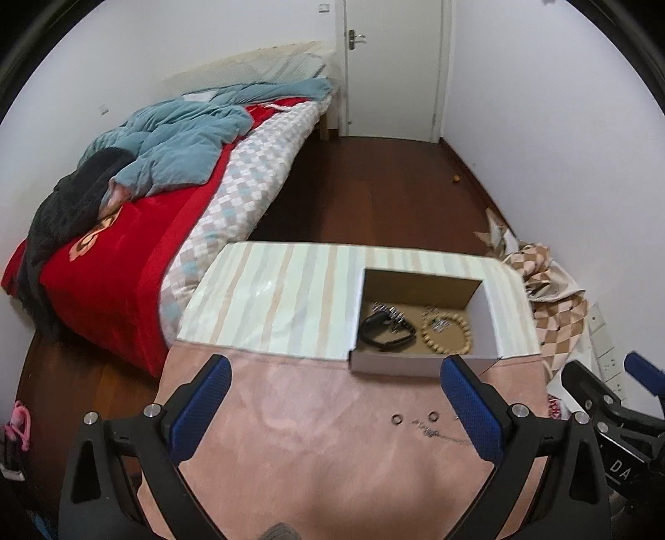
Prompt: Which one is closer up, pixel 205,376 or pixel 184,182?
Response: pixel 205,376

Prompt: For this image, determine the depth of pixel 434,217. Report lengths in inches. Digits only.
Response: 49.7

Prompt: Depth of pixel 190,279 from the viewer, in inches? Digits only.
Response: 16.0

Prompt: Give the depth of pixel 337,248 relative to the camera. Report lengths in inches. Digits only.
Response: 18.1

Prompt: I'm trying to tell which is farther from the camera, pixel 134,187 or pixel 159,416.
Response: pixel 134,187

